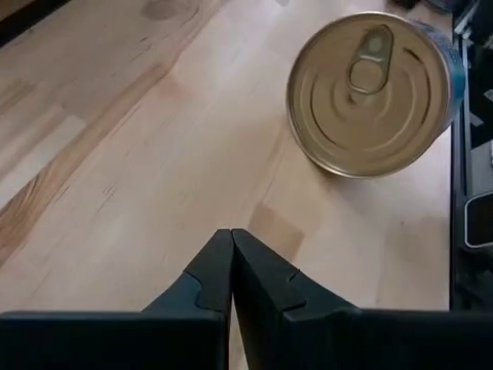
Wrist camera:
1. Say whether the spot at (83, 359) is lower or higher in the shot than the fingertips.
lower
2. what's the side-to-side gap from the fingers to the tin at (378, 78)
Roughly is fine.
right by 8 centimetres
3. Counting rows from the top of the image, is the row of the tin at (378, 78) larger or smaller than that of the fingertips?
smaller
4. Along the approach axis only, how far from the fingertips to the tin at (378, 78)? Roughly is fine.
8 centimetres
